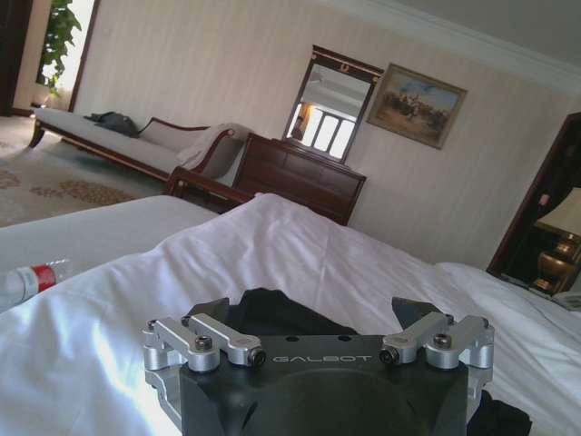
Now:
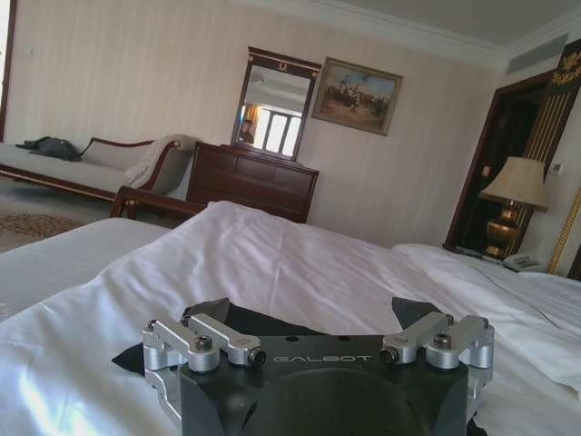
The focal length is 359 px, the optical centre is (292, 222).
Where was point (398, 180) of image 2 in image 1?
[447, 196]
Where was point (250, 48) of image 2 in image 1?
[314, 47]
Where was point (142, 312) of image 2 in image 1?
[197, 288]
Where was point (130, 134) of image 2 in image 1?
[187, 118]
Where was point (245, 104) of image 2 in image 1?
[301, 102]
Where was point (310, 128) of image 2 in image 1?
[363, 133]
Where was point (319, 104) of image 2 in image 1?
[375, 109]
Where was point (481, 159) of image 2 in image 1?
[540, 186]
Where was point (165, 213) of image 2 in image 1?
[210, 197]
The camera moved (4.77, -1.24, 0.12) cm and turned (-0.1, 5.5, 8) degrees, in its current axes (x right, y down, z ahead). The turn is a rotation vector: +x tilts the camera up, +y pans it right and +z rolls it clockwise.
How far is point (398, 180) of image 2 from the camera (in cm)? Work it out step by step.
Same point in image 1: (447, 196)
Lens distortion: small
Corrected for the turn = (447, 196) rotated by (0.1, -5.5, -8) degrees = (403, 178)
Disparity in x = 403 − 398 = 5 px, too small to triangulate
Depth ≈ 375.7 cm
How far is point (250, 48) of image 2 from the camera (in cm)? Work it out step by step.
Same point in image 1: (314, 47)
Lens distortion: small
Corrected for the turn = (314, 47) rotated by (0.1, -5.5, -8) degrees = (255, 47)
Disparity in x = 255 − 250 = 5 px, too small to triangulate
Depth ≈ 343.2 cm
